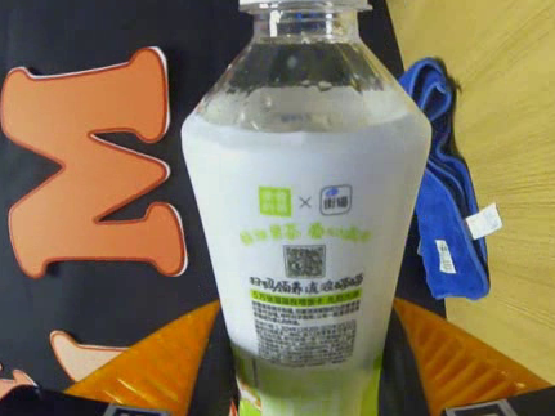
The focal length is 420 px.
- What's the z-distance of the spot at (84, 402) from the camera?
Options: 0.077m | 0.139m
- 0.077m
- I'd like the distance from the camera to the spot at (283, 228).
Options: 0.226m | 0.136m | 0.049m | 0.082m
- 0.082m
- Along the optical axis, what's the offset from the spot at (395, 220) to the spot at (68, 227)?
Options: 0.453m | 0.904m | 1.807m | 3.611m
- 0.453m
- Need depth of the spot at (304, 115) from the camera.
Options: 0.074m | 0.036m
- 0.074m
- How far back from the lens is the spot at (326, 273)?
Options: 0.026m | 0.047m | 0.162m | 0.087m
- 0.087m
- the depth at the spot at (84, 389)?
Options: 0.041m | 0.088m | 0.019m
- 0.088m
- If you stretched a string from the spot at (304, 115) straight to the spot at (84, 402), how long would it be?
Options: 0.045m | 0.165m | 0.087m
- 0.087m
